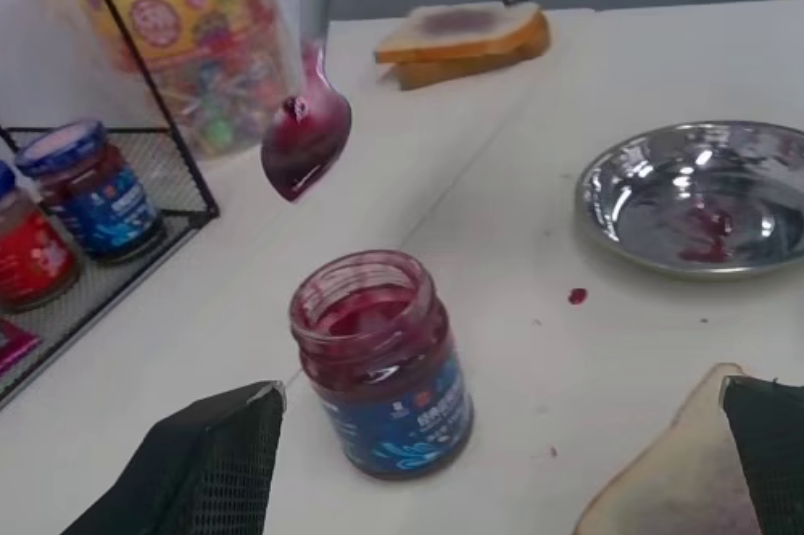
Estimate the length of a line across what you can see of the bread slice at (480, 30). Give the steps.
Real span ≈ 13.6 cm
Opposite edges: (389, 36), (540, 27)
Span in pixels = √((540 - 389)² + (36 - 27)²) = 151 px
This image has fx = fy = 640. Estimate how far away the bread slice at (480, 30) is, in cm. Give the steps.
Distance = focal length · real span / span in pixels = 640 · 13.6 / 151 = 57.6 cm
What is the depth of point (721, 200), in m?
0.350
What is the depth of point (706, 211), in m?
0.348
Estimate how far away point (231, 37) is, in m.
0.480
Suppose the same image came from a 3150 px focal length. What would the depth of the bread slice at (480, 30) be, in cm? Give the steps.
Distance = focal length · real span / span in pixels = 3150 · 13.6 / 151 = 283.7 cm
